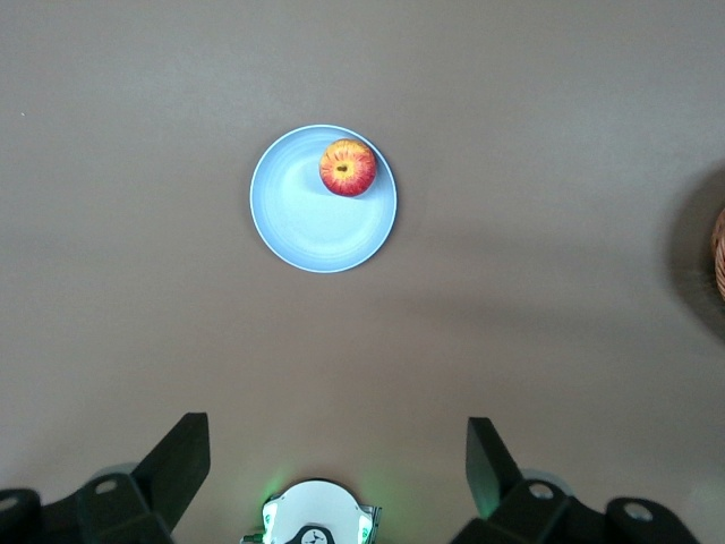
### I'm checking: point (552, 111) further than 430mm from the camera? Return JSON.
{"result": true}

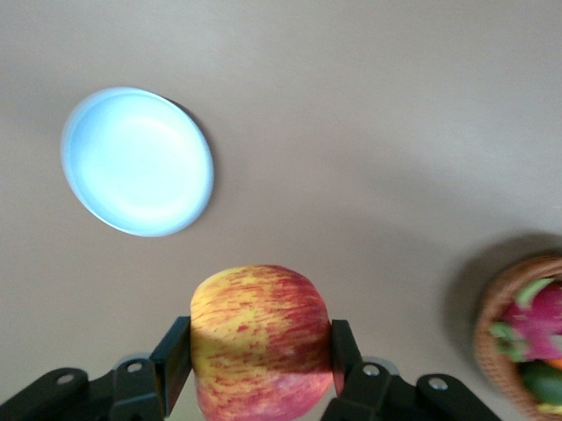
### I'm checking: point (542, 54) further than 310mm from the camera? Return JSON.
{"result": true}

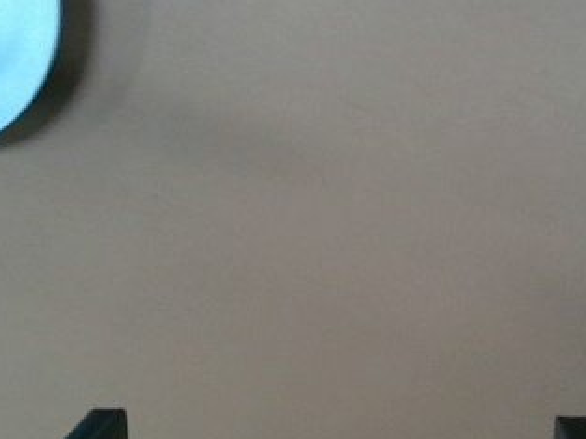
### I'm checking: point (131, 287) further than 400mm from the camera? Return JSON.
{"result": true}

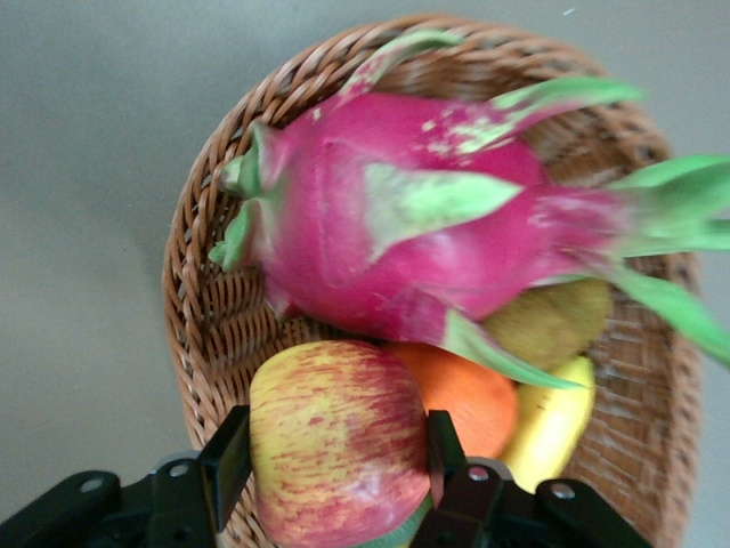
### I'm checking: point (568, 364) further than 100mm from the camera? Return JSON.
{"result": true}

